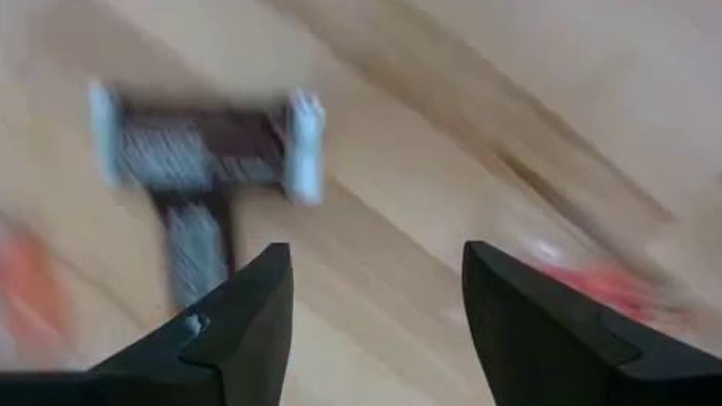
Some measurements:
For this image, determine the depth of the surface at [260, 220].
17.1 cm
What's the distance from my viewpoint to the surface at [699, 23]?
14.2 cm
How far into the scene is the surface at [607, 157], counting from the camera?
15.5 cm
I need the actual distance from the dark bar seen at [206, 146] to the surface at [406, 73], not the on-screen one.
6.6 cm
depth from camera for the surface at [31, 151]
17.1 cm
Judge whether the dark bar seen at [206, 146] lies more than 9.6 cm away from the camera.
yes
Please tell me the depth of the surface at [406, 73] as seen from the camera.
15.3 cm
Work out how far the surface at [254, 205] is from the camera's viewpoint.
16.9 cm
